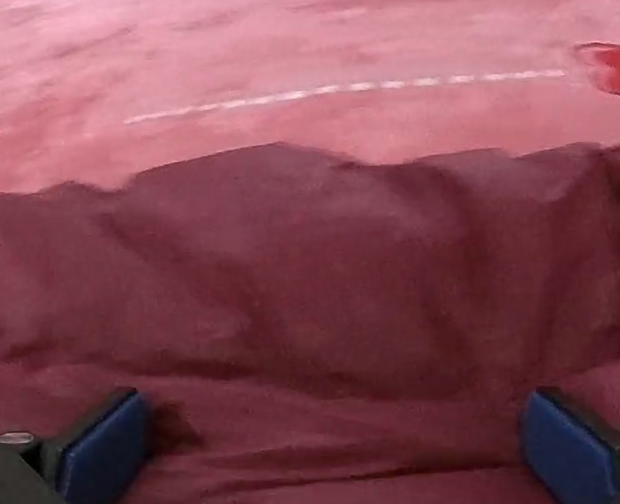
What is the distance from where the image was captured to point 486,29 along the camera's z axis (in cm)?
35.4

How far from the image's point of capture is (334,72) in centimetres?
35.6

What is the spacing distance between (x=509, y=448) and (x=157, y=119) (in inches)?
11.58

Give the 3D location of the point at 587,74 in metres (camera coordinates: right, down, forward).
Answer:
(0.128, -0.083, 0.300)

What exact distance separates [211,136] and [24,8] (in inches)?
16.50

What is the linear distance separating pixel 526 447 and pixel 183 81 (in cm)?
32.6

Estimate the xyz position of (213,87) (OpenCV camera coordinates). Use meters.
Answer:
(-0.054, -0.091, 0.379)

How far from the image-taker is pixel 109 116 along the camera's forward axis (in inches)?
15.39

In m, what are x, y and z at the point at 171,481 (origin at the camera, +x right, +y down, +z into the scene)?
(-0.027, 0.044, 0.127)

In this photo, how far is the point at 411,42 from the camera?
14.21 inches

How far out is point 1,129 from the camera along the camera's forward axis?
0.42 metres

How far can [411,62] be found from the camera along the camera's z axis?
1.132ft

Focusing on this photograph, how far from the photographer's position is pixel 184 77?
402mm

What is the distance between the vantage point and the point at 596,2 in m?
0.35

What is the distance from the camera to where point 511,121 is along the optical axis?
11.23 inches
